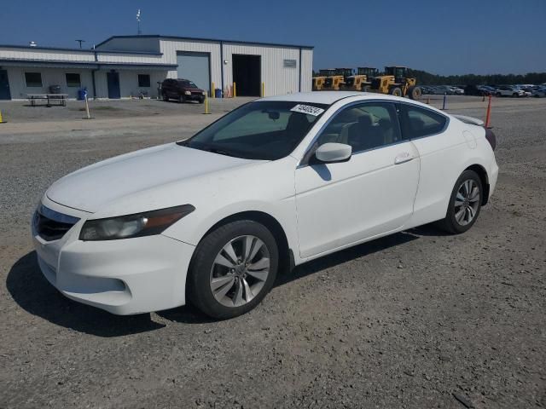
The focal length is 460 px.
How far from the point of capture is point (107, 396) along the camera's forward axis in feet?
8.38

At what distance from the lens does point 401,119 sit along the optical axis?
450cm

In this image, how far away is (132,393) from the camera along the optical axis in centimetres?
259

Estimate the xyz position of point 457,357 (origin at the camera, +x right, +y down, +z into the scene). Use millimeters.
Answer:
(1168, 969, 2936)

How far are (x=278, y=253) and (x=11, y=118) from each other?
75.0ft

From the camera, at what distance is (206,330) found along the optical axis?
3.22 meters

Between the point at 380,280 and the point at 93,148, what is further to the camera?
the point at 93,148

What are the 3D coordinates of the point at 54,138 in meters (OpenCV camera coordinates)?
(-6.52, -1.97, 13.84)

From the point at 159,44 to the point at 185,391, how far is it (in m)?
42.0

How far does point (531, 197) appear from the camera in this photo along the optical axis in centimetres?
691

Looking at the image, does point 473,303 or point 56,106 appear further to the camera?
point 56,106

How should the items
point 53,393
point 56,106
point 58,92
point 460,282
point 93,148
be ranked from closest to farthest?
point 53,393 → point 460,282 → point 93,148 → point 56,106 → point 58,92

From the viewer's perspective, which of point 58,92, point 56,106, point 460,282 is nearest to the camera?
point 460,282

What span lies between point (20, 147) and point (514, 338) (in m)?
12.0

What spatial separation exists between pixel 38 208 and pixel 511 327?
3555 mm

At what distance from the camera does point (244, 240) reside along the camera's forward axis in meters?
3.29

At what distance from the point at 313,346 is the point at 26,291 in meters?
2.37

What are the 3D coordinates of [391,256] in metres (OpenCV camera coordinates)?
(1.17, 0.51, 4.58)

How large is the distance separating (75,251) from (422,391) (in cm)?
224

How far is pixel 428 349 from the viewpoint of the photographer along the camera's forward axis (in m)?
3.02

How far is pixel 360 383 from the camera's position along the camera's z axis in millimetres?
2684

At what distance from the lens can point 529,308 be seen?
3.57 m

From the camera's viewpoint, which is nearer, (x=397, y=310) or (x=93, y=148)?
(x=397, y=310)
